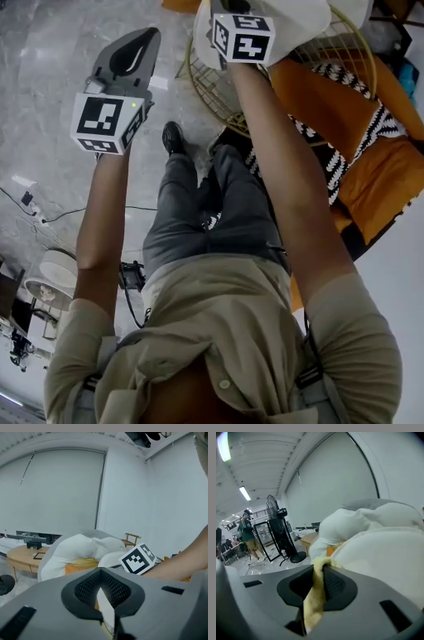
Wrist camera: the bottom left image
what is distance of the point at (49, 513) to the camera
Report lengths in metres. About 1.000 m.
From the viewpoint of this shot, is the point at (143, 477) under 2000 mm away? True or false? True.
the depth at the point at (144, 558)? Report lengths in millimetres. About 160 mm.
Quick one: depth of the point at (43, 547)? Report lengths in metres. About 0.878 m.
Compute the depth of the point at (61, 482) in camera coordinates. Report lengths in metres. About 0.929 m.
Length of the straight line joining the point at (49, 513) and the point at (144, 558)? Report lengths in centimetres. About 146.1 cm.
